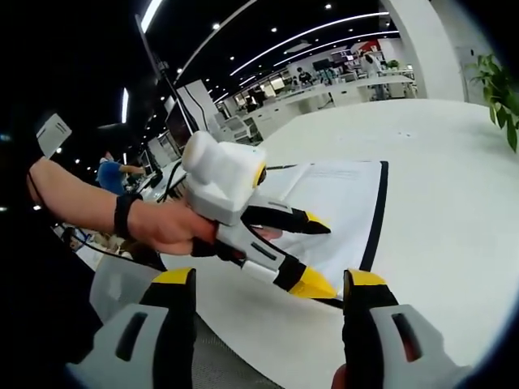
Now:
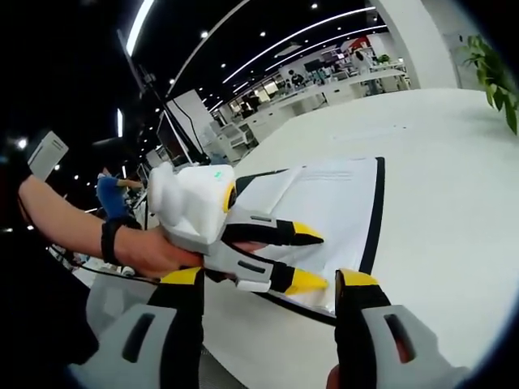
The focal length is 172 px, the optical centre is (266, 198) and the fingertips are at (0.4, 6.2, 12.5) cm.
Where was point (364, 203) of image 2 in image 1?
[367, 203]
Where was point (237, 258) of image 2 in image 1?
[251, 238]
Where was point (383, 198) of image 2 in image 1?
[385, 200]
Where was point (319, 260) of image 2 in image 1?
[327, 249]
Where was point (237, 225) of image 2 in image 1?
[255, 208]
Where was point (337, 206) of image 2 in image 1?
[344, 203]
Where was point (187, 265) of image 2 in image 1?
[200, 237]
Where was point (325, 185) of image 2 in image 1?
[333, 183]
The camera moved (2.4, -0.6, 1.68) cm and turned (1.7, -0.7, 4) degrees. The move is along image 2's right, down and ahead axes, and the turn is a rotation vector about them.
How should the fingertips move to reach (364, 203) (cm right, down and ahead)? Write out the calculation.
Match in image 1: (367, 203)
Lens distortion: too large to triangulate
Depth by eye ≈ 22.9 cm
Right of the camera ≈ 14.8 cm
Down from the camera ≈ 0.7 cm
From the fingertips = (right, down, depth) - fingertips = (14.8, 0.7, 22.9) - (0.4, 6.2, 12.5) = (14.4, -5.5, 10.4) cm
Would the fingertips close on that exact spot? no
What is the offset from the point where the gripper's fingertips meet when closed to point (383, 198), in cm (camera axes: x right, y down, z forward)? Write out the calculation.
Match in image 1: (385, 200)
Lens distortion: too large to triangulate
Depth by eye ≈ 22.1 cm
Right of the camera ≈ 18.1 cm
Down from the camera ≈ -0.1 cm
From the fingertips = (right, down, depth) - fingertips = (18.1, -0.1, 22.1) - (0.4, 6.2, 12.5) = (17.7, -6.3, 9.6) cm
Would the fingertips close on that exact spot? no
